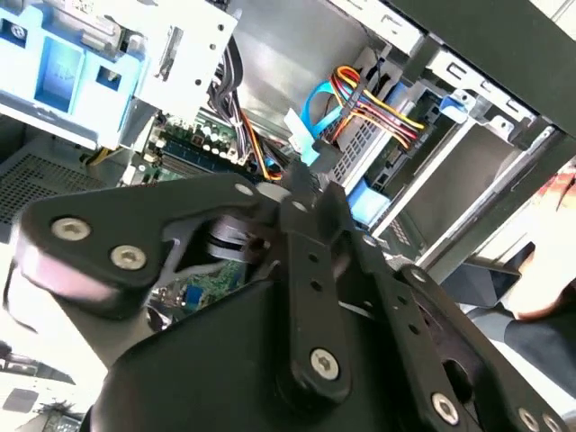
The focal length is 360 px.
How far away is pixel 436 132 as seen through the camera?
0.230 m

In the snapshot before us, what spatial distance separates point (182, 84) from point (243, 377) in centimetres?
16.9

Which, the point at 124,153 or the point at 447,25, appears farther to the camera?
the point at 124,153

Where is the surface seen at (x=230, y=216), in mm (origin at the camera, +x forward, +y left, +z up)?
(104, 16, -1)

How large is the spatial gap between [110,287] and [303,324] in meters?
0.037

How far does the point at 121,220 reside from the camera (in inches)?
3.04

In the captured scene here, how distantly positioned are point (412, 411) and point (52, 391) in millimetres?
374

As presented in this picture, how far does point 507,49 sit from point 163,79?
0.182 m

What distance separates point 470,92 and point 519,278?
1.450ft

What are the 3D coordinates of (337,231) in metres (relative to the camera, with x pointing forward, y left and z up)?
(0.127, -0.018, -0.006)

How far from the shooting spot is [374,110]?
0.219 m

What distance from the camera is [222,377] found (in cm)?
6.1

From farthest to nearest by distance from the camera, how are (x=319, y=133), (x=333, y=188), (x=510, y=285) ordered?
(x=510, y=285) > (x=319, y=133) > (x=333, y=188)

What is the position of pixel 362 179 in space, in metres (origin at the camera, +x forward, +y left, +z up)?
(0.255, -0.054, 0.025)

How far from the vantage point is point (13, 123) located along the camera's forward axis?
1.083 feet

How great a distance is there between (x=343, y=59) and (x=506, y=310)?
1.837 ft

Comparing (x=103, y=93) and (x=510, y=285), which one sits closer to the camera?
(x=103, y=93)

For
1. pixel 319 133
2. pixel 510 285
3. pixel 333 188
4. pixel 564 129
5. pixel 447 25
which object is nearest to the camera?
pixel 333 188

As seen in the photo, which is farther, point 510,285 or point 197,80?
point 510,285

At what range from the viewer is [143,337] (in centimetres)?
6.9

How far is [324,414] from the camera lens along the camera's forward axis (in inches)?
2.44

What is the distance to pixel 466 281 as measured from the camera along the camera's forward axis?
527 mm

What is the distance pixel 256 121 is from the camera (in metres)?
0.375
